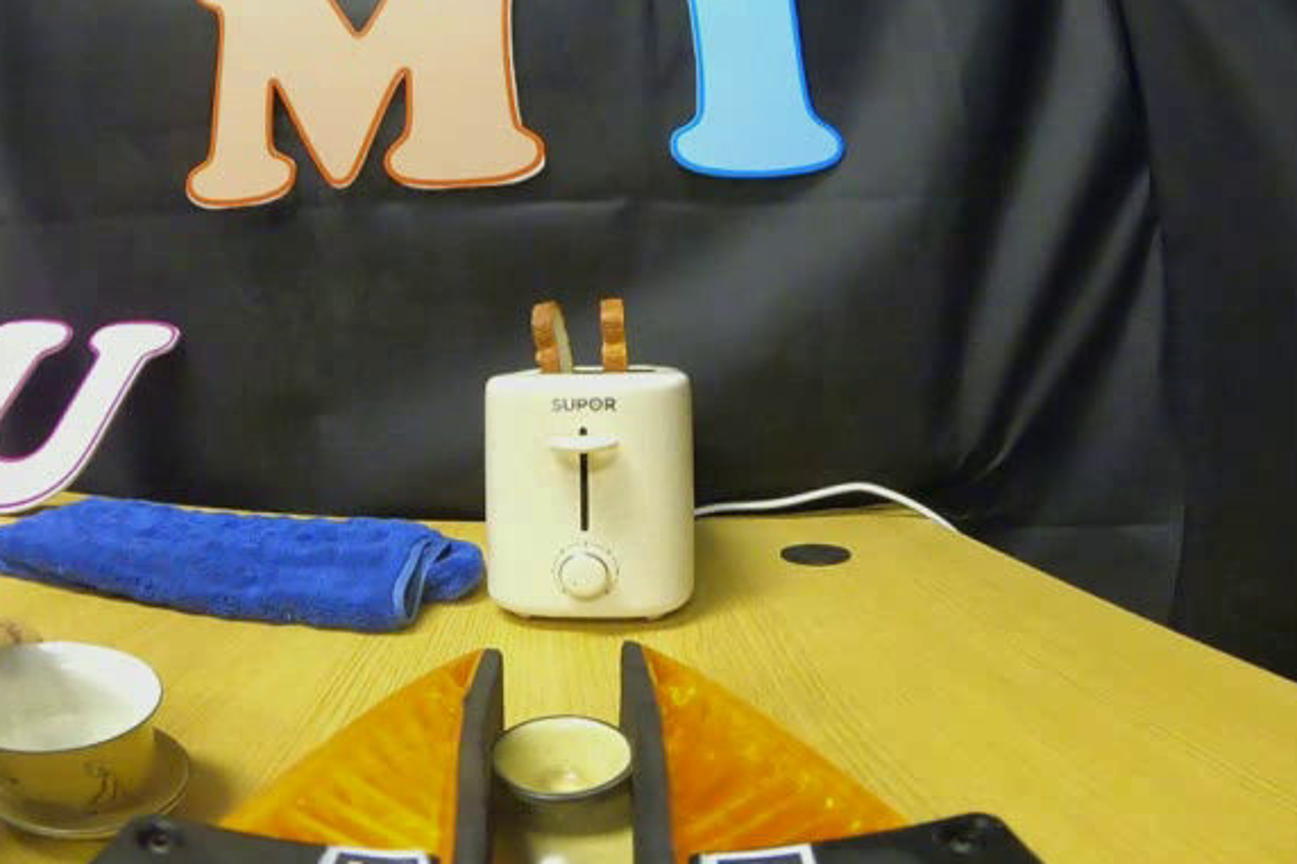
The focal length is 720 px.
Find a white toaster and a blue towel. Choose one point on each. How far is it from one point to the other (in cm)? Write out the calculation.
White toaster: pixel (583, 422), depth: about 43.1 cm
Blue towel: pixel (291, 570), depth: about 45.7 cm
Gap in the image plane: about 23.9 cm
Depth gap = 45.7 - 43.1 = 2.6 cm
Total distance = sqrt(gap in the image plane^2 + depth gap^2) = sqrt(23.9^2 + 2.6^2) = 24.0 cm
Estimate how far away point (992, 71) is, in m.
0.641
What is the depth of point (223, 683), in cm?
32.5
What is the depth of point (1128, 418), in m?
0.601
